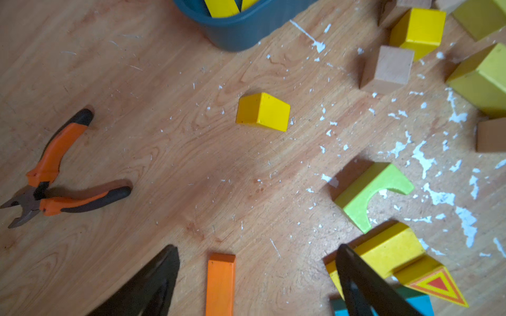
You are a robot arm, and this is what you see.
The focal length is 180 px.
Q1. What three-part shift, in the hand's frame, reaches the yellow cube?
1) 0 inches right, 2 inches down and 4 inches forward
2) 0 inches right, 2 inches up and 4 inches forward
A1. 2

